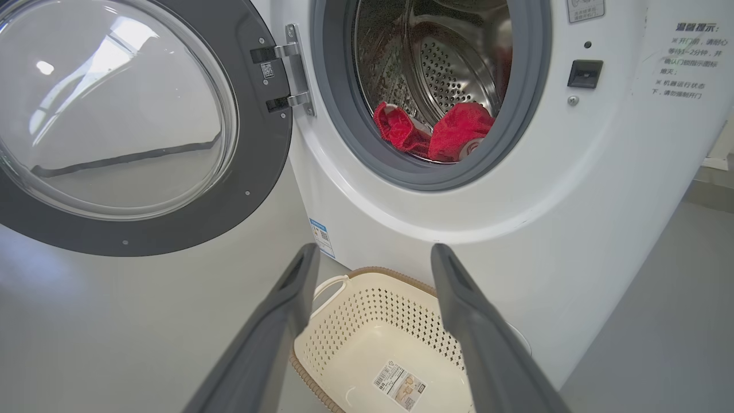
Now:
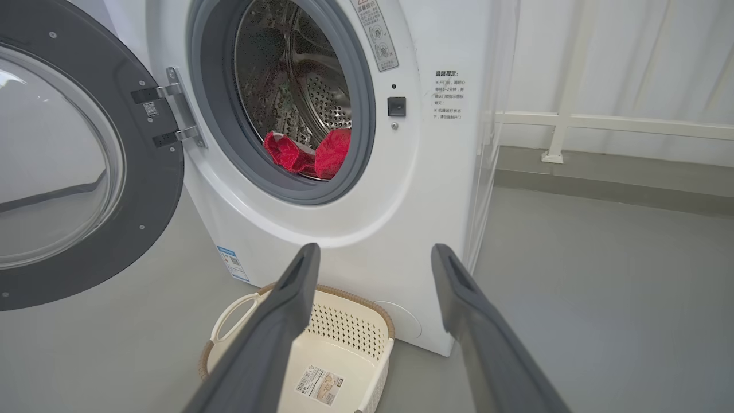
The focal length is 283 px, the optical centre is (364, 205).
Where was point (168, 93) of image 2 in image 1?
[285, 53]
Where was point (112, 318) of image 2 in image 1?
[211, 269]
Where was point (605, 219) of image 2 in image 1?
out of view
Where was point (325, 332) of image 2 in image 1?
[409, 329]
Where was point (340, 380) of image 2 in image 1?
[422, 385]
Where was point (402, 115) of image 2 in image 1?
[591, 86]
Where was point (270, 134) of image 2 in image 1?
[383, 105]
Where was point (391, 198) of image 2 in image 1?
[540, 196]
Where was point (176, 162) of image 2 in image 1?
[285, 130]
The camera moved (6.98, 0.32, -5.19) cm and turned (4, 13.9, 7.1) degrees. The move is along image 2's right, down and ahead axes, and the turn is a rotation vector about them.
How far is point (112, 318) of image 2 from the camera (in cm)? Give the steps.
Same point in image 1: (211, 269)
Lens distortion: too large to triangulate
Depth by eye: about 65.9 cm
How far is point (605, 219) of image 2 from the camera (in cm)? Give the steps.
Same point in image 1: out of view, so can't triangulate
Depth by eye: about 76.8 cm
